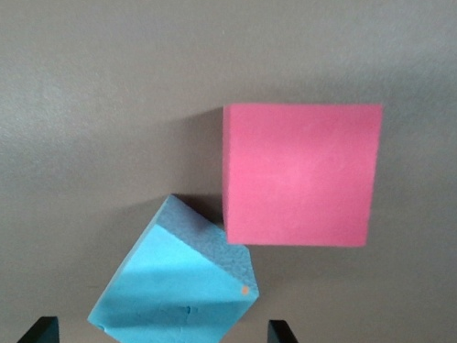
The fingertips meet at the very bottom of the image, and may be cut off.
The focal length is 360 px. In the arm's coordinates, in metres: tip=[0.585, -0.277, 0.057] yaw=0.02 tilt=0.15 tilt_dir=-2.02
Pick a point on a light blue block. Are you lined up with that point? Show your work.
Light blue block: at (184, 285)
Spot straight below the gripper: (165, 331)
Gap right in the image ≈ 0.010 m
Gap up in the image ≈ 0.025 m
Image right, in the arm's axes = (cos(yaw), sin(yaw)) = (cos(0.02), sin(0.02)) = (1.000, 0.020)
Image up, in the arm's axes = (-sin(yaw), cos(yaw)) = (-0.020, 1.000)
Move = gap right × image right + gap up × image up = 0.010 × (1.000, 0.020) + 0.025 × (-0.020, 1.000) = (0.009, 0.025) m
Goal = tip + move = (0.585, -0.277) + (0.009, 0.025) = (0.594, -0.252) m
Length of the move = √(0.009² + 0.025²) = 0.027 m
Lined up (within 0.02 m)? 0.027 ≥ 0.02, so no
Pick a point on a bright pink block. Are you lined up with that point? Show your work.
Bright pink block: at (299, 161)
Spot straight below the gripper: (165, 331)
Gap right in the image ≈ 0.058 m
Gap up in the image ≈ 0.081 m
Image right, in the arm's axes = (cos(yaw), sin(yaw)) = (cos(0.02), sin(0.02)) = (1.000, 0.020)
Image up, in the arm's axes = (-sin(yaw), cos(yaw)) = (-0.020, 1.000)
Move = gap right × image right + gap up × image up = 0.058 × (1.000, 0.020) + 0.081 × (-0.020, 1.000) = (0.056, 0.082) m
Goal = tip + move = (0.585, -0.277) + (0.056, 0.082) = (0.641, -0.195) m
Length of the move = √(0.056² + 0.082²) = 0.099 m
Lined up (within 0.02 m)? 0.099 ≥ 0.02, so no
